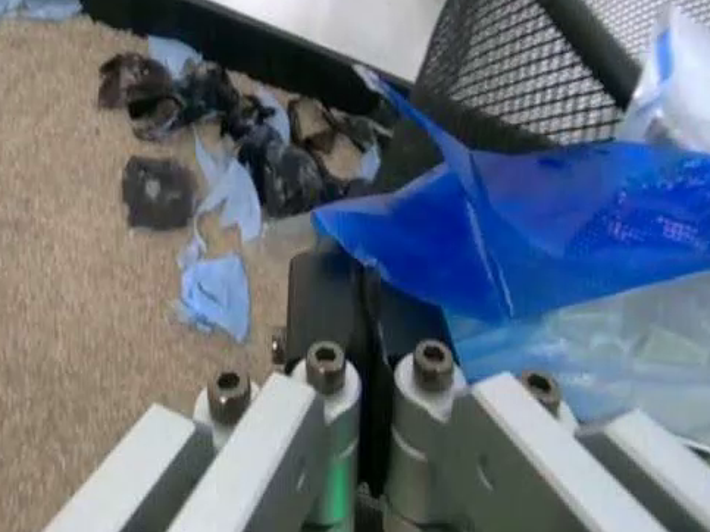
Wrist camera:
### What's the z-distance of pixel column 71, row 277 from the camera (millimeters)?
I'd estimate 318 mm.

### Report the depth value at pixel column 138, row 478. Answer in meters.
That's 0.065 m.

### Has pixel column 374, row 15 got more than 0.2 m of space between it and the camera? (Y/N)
Y

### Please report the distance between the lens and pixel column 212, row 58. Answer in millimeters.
The depth is 475 mm.

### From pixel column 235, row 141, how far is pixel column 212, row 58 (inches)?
It's about 3.7 in.

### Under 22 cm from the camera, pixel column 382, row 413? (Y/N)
Y

